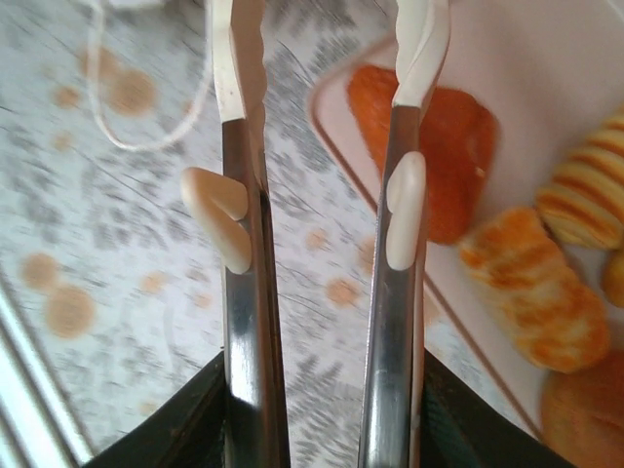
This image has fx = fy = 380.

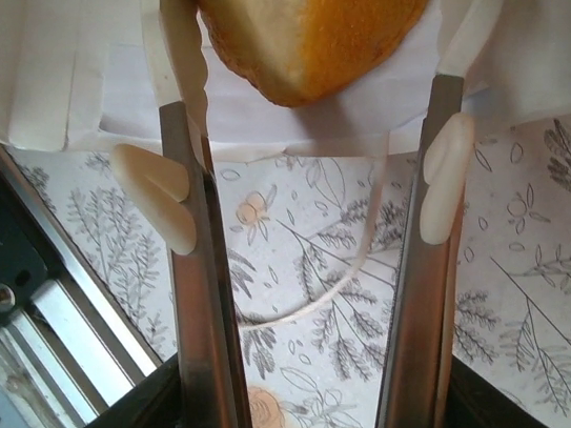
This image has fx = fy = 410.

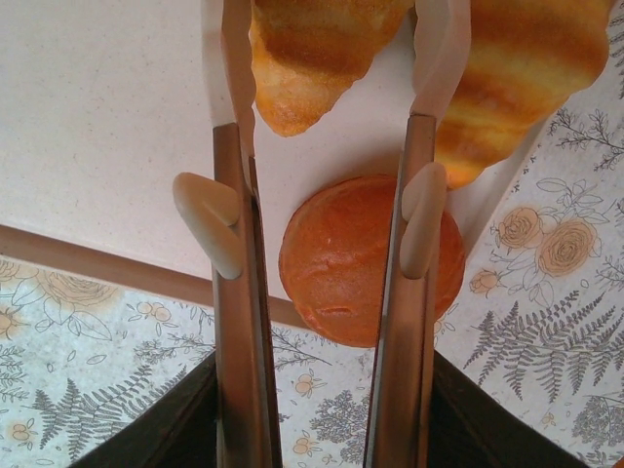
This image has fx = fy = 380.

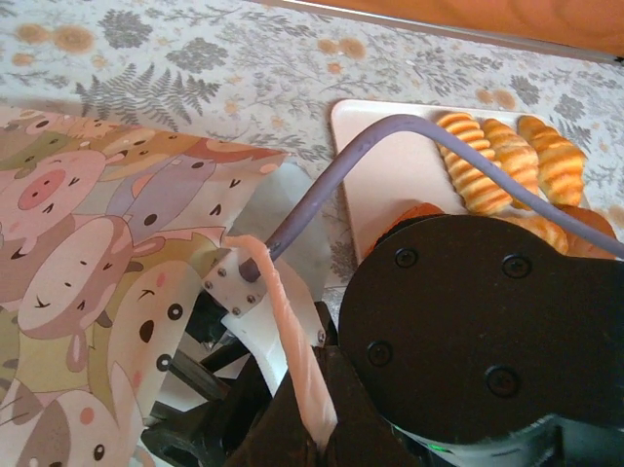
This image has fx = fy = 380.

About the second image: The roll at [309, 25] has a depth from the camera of 4.1 in.
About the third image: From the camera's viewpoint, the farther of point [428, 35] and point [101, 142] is point [101, 142].
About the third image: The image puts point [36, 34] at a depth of 6.1 in.
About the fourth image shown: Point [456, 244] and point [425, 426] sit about 1.7 in from each other.
